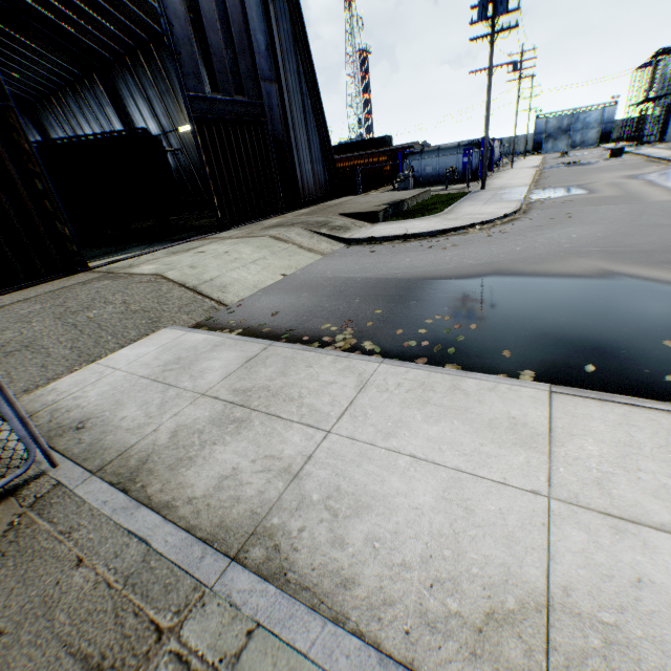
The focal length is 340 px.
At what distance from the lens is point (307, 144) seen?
19.7 m

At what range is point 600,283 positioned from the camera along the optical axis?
20.1 ft

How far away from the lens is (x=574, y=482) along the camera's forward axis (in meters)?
2.48

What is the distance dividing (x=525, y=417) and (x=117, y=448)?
410cm

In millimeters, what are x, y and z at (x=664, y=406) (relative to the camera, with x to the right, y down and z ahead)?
(2970, 639, 3031)

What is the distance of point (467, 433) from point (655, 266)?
6456 millimetres

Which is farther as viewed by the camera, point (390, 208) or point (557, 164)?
point (557, 164)

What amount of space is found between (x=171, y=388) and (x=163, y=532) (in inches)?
87.3

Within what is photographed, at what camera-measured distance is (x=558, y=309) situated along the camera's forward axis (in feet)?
17.8

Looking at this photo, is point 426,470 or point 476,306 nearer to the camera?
point 426,470

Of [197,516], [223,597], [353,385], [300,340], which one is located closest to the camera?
[223,597]

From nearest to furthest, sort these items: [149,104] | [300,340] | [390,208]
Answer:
[300,340], [390,208], [149,104]

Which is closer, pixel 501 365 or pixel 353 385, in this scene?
pixel 353 385

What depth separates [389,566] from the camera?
7.02 feet

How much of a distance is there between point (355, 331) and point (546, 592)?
4.17 m

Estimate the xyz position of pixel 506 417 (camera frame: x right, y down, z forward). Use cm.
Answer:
(162, 78, 316)

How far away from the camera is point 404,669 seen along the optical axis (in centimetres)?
170

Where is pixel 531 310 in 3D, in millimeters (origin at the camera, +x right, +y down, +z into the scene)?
(3219, -406, 5523)

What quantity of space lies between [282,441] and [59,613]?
6.05ft

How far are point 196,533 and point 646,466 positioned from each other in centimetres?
343

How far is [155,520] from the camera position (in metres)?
2.67

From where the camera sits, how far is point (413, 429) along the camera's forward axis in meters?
3.19

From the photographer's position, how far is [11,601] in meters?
2.26
